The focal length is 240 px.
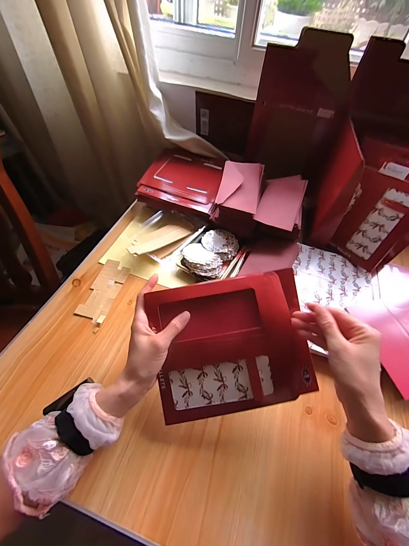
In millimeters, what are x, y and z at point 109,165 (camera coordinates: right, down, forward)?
(-337, -379, 842)

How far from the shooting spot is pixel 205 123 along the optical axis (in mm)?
725

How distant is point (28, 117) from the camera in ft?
2.860

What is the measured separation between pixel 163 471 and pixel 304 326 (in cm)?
29.1

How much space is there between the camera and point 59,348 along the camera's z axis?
434 mm

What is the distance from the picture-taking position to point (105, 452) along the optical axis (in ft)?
1.135

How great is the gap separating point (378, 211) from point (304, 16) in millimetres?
877

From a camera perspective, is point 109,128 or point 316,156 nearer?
point 316,156

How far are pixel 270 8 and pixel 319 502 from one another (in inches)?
51.58

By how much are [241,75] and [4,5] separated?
0.613 meters

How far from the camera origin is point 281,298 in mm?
344

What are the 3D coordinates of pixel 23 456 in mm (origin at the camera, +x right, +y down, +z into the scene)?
(-216, 218, 284)

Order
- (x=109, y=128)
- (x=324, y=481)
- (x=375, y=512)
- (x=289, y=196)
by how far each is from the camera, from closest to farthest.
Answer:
(x=375, y=512) → (x=324, y=481) → (x=289, y=196) → (x=109, y=128)

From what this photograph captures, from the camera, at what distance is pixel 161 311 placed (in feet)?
1.173

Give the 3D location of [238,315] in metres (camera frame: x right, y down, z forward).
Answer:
(0.050, 0.062, 0.351)

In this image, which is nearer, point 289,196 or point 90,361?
point 90,361

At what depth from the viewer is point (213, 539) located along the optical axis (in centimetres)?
30.2

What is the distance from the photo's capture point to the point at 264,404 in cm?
34.3

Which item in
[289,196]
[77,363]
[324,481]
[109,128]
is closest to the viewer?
[324,481]

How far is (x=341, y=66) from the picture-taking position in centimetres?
51.1

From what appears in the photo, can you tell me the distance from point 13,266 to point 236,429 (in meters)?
0.781

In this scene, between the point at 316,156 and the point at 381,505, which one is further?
the point at 316,156

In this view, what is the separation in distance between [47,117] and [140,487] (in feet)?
3.469
